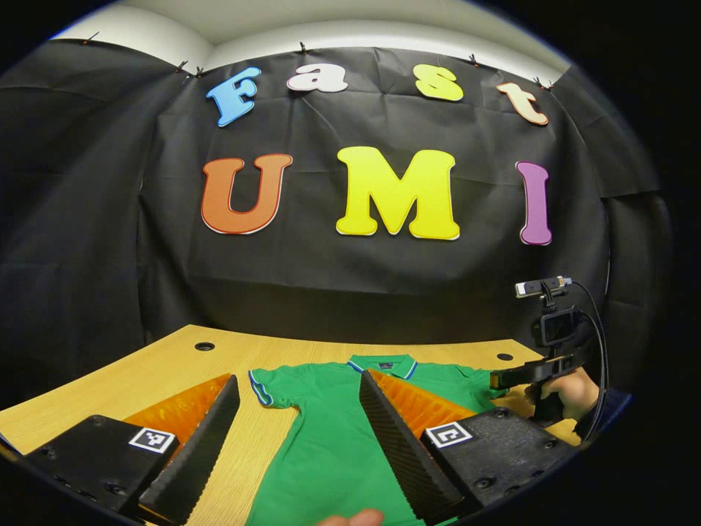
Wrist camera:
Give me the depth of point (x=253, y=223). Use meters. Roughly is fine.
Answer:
0.64 m
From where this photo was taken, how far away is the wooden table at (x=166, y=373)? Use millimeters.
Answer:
325 mm
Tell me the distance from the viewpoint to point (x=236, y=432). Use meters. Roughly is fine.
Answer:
0.24 m
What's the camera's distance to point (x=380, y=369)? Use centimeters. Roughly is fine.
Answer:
49 cm
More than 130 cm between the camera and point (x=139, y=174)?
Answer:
no
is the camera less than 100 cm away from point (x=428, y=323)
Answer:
yes
